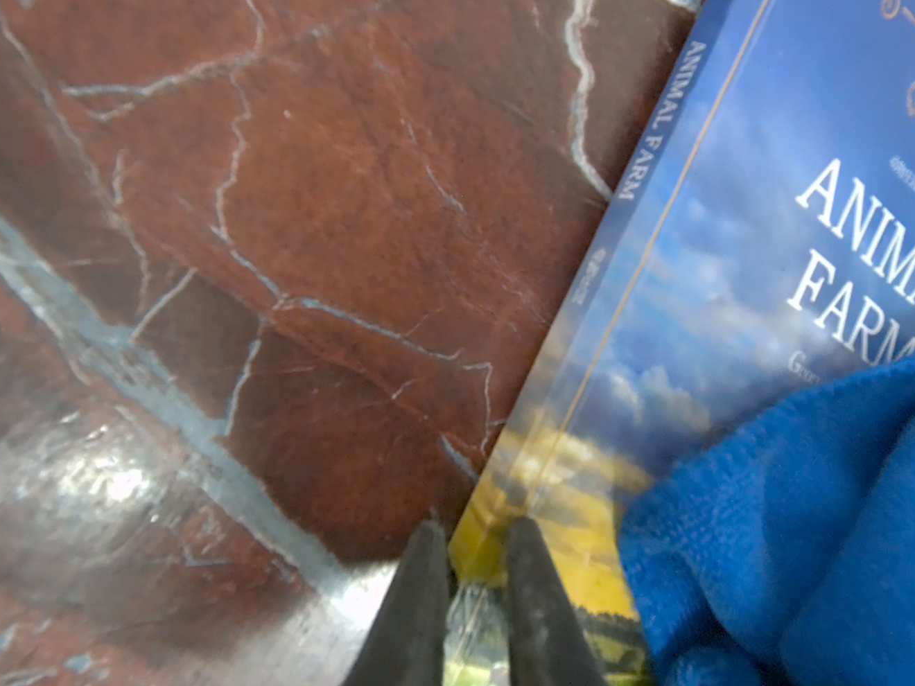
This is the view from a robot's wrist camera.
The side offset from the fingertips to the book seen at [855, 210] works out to 3.6 in right.
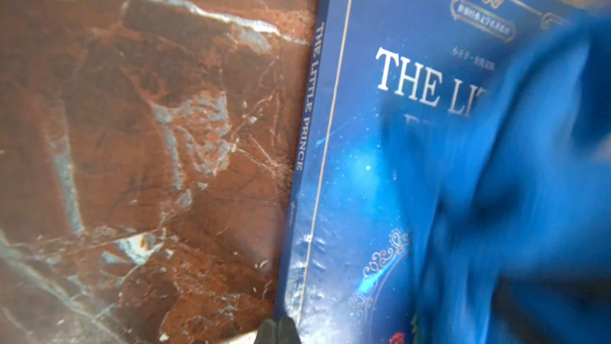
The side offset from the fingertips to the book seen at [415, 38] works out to 2.3 in right.
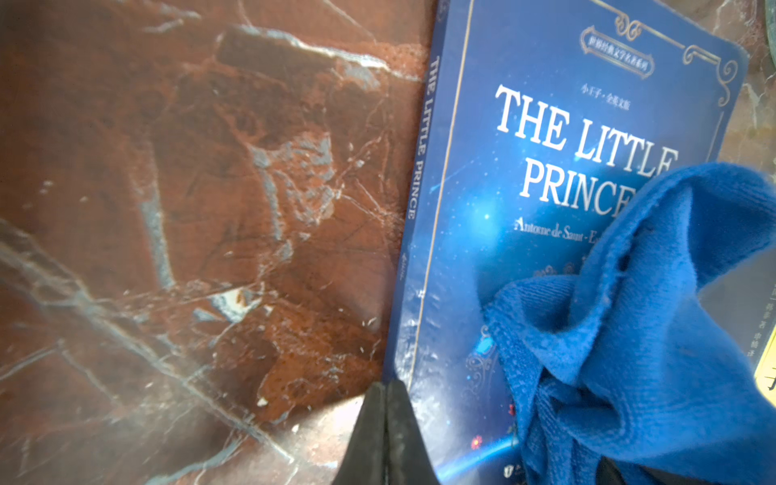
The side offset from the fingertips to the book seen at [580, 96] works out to 3.1 in right.
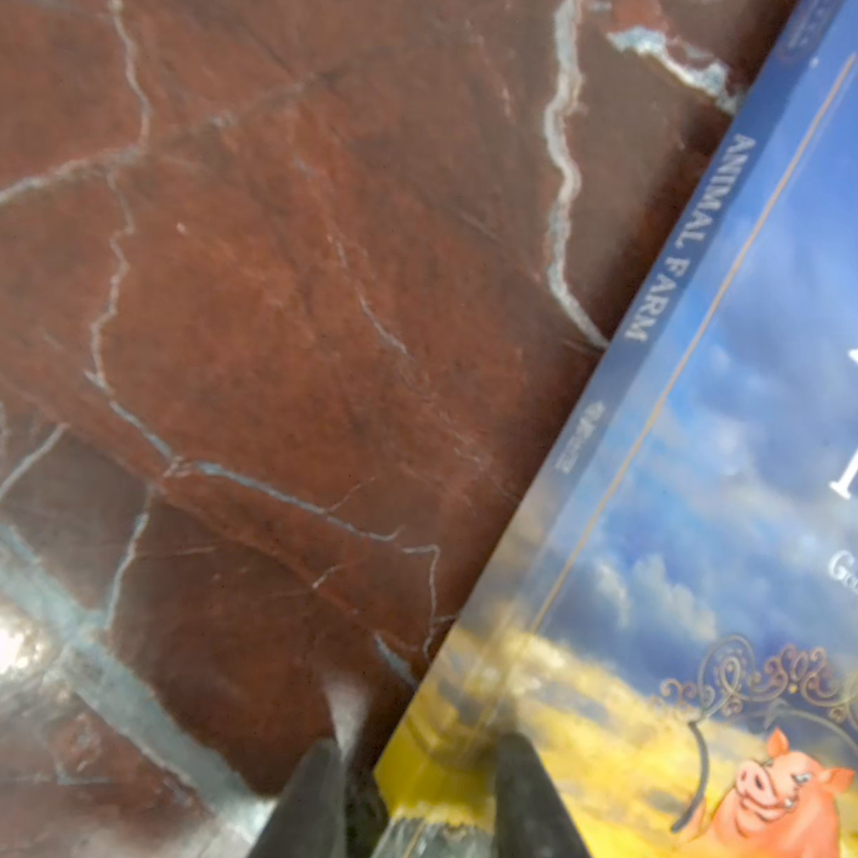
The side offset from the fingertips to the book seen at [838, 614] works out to 3.1 in right.
